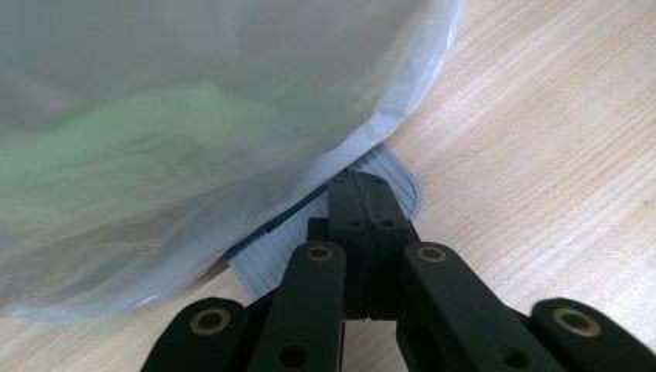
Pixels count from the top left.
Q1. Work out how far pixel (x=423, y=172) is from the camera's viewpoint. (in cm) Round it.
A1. 13 cm.

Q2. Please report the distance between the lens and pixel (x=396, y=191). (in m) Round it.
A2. 0.12 m.

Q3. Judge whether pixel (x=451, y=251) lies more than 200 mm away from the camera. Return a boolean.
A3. False

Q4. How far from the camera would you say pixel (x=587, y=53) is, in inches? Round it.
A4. 5 in.

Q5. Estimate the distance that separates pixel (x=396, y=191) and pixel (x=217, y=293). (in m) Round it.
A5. 0.08 m.

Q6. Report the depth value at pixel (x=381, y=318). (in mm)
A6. 82 mm.

